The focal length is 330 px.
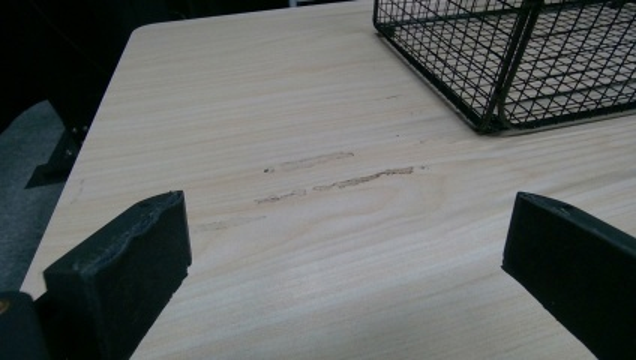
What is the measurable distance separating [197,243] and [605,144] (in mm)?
253

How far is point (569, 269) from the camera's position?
6.7 cm

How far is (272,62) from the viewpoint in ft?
1.02

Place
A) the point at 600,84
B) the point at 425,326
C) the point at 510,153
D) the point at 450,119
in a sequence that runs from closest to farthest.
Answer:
the point at 425,326
the point at 510,153
the point at 450,119
the point at 600,84

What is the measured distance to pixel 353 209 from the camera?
176 millimetres

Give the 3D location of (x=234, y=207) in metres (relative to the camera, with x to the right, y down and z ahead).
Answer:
(-0.046, 0.015, 0.180)

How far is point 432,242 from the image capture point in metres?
0.16

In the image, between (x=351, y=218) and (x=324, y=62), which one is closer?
(x=351, y=218)

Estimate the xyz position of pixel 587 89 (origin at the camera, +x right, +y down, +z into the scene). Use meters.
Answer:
(0.201, -0.068, 0.242)

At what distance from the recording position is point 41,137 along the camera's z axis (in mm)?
1454

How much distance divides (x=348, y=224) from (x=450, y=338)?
0.223 ft

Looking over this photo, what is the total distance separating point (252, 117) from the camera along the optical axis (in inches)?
9.60

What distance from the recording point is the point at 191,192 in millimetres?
190

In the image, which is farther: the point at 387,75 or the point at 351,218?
the point at 387,75

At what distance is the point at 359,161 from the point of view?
20.4cm

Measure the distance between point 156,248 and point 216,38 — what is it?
13.80 inches

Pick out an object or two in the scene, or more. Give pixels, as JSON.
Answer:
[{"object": "wire basket", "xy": [518, 60]}]

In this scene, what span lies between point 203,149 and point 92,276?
0.576 feet
